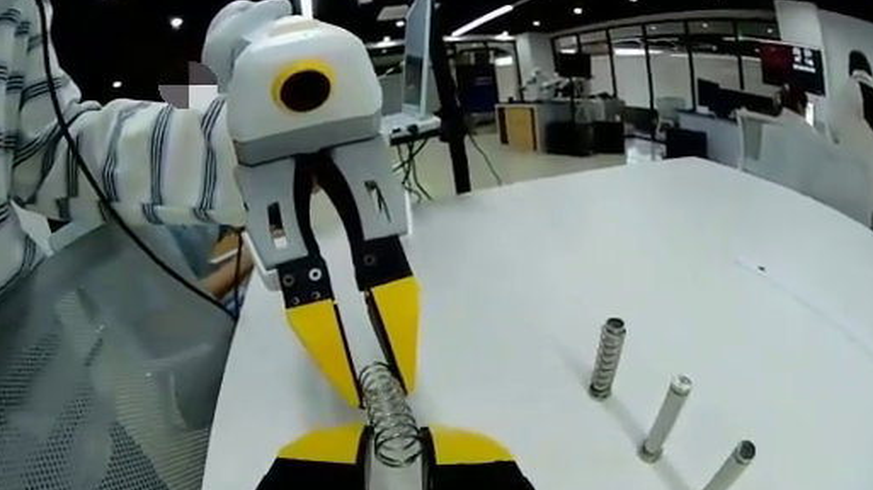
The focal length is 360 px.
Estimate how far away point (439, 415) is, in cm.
22.0
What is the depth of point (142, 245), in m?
0.289
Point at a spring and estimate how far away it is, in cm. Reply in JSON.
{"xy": [395, 433], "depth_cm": 11.5}
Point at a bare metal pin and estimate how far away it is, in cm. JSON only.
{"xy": [678, 392], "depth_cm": 12.5}
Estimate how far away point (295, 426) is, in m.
0.229
